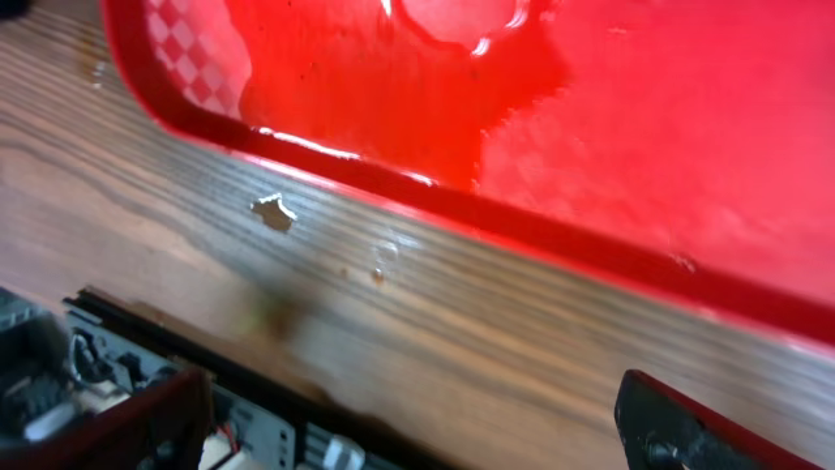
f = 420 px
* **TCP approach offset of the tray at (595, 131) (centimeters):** 10.9
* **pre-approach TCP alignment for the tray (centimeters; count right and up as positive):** +7.6, +3.6
